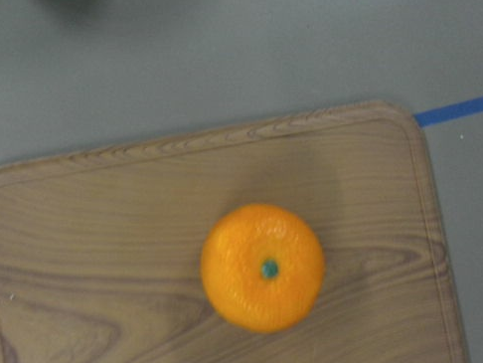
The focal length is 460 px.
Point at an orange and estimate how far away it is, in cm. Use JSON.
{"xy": [261, 255], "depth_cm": 24.7}
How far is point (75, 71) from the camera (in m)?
0.311
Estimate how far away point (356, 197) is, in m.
0.302
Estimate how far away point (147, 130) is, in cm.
31.1
